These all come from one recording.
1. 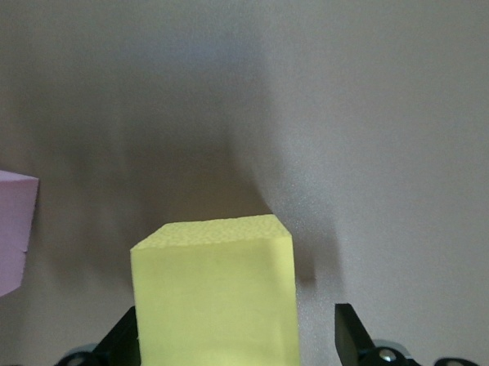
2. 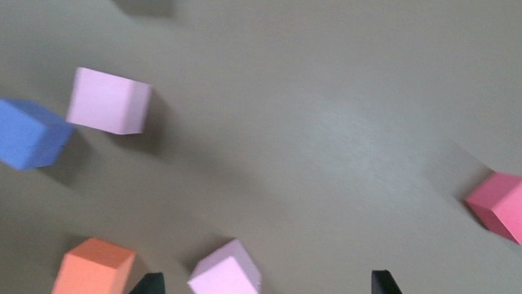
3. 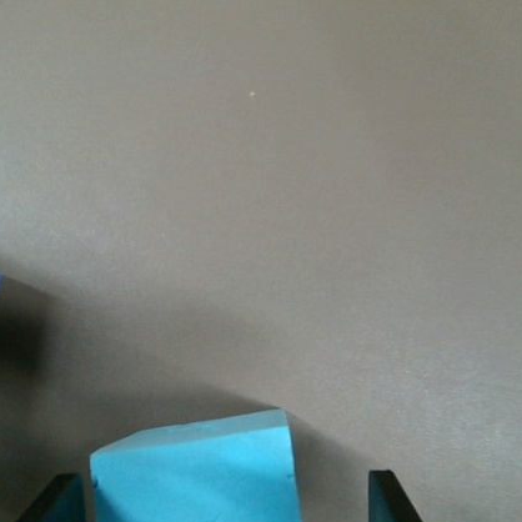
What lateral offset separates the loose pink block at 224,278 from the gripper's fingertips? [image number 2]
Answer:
64 millimeters left
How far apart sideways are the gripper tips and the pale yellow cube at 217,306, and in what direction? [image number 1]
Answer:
6 millimeters left
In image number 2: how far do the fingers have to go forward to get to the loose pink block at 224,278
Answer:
226 millimeters
